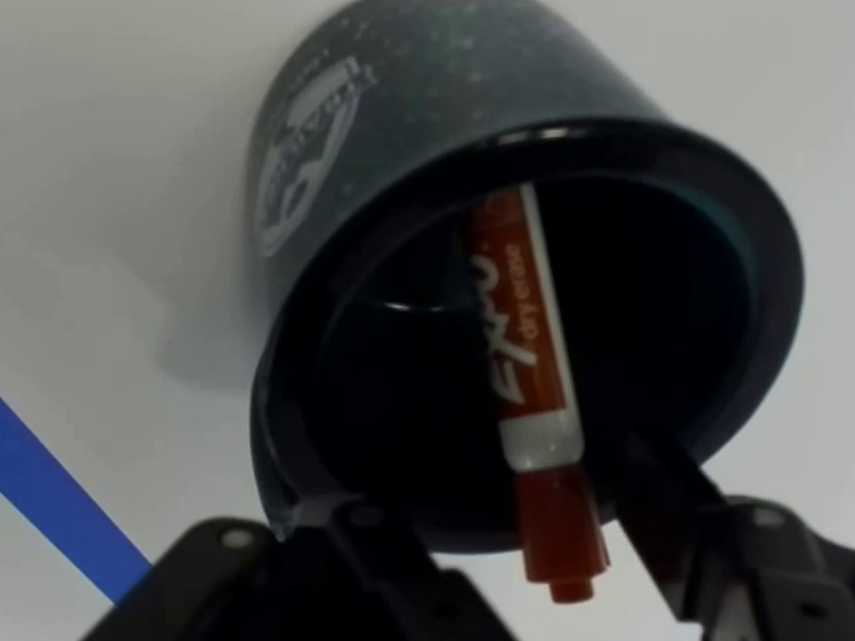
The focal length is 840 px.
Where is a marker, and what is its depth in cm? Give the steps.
Pixel: (559, 526)
Endpoints: (497, 403), (574, 388)
Size in pixels = sqrt((574 - 497)**2 + (403 - 388)**2) = 78 px
True size ~ 1.6 cm
Depth = focal length * true size / size in pixels = 840 * 1.6 / 78 = 17.2 cm
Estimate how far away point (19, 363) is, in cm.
24.1
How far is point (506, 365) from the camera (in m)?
0.172
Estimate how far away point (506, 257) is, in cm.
17.1
